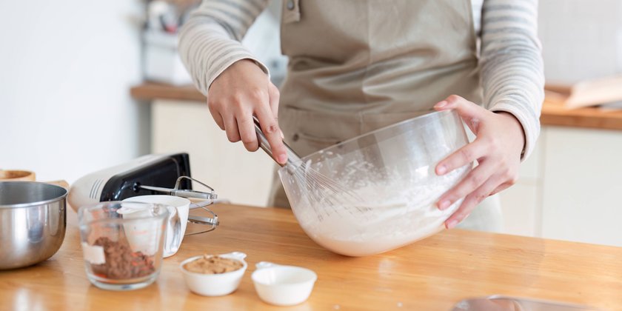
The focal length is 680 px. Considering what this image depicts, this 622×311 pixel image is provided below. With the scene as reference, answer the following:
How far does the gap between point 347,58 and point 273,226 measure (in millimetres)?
351

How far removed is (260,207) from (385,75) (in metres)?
0.31

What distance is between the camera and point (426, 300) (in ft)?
2.49

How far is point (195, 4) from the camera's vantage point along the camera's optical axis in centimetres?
239

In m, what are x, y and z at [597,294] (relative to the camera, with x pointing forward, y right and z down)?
(0.80, 0.34, 0.16)

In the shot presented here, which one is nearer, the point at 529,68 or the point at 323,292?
the point at 323,292

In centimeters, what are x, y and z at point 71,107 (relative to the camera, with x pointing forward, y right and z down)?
(191, -67, -13)

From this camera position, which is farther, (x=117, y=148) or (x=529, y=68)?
(x=117, y=148)

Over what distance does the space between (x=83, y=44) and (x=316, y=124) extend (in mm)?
1013

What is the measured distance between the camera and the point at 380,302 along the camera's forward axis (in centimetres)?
75

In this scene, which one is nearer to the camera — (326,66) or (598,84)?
(326,66)

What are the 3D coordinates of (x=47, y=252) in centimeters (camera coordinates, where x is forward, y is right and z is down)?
(82, -32, 12)

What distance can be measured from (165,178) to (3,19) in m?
0.74

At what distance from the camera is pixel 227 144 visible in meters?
2.28

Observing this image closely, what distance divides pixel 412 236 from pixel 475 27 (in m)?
0.50

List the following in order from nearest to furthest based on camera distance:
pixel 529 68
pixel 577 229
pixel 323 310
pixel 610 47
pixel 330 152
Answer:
pixel 323 310 → pixel 330 152 → pixel 529 68 → pixel 577 229 → pixel 610 47

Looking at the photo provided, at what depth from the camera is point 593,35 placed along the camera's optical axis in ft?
7.83

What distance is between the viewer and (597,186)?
1.95m

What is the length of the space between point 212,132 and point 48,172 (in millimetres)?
609

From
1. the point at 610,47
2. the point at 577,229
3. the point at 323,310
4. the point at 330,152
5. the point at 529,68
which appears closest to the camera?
the point at 323,310

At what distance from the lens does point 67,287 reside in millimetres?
762

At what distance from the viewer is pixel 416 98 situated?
1.19 metres

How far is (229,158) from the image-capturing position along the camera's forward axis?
2.29 meters
